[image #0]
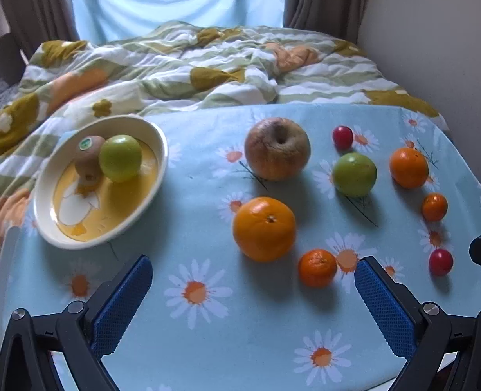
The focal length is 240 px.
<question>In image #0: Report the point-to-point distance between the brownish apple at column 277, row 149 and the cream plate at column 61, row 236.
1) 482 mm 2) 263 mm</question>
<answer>2)</answer>
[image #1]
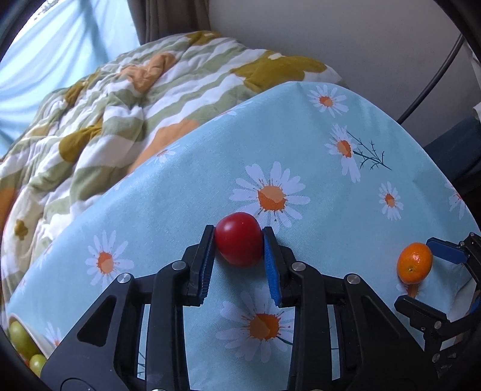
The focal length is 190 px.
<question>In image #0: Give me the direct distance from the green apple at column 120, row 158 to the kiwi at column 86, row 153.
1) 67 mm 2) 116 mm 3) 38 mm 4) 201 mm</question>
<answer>1)</answer>
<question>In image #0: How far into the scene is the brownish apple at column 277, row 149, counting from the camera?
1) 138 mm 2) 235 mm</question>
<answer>2)</answer>
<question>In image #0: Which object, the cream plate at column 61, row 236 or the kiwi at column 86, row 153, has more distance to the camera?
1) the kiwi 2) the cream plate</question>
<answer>1)</answer>
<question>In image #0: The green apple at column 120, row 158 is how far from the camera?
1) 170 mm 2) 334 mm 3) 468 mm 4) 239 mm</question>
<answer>4)</answer>
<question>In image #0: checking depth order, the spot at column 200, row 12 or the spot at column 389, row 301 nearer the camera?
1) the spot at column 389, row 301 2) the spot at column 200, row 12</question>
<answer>1)</answer>
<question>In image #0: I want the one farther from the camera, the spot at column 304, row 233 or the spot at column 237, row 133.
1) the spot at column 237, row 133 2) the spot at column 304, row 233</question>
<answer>1)</answer>
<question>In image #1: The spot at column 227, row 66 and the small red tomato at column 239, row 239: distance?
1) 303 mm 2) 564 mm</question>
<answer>2)</answer>
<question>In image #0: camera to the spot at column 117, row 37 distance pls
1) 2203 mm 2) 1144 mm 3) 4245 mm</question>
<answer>2)</answer>
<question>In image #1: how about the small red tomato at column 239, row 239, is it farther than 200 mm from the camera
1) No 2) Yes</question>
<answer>1)</answer>
